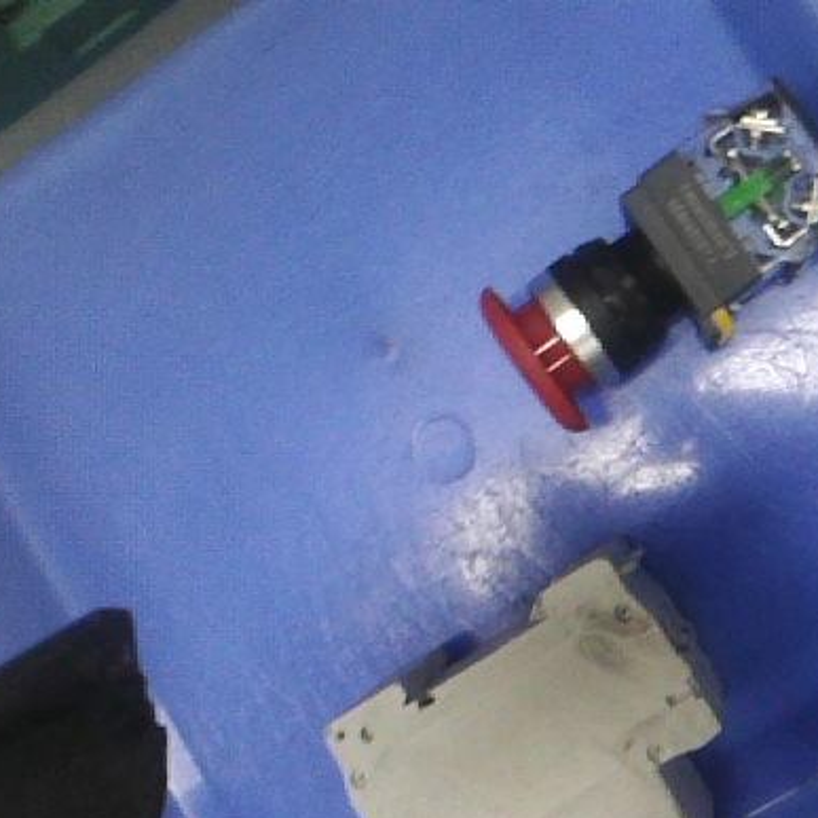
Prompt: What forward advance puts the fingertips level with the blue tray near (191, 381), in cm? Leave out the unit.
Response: 15.3

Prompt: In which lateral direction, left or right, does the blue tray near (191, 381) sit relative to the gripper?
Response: left

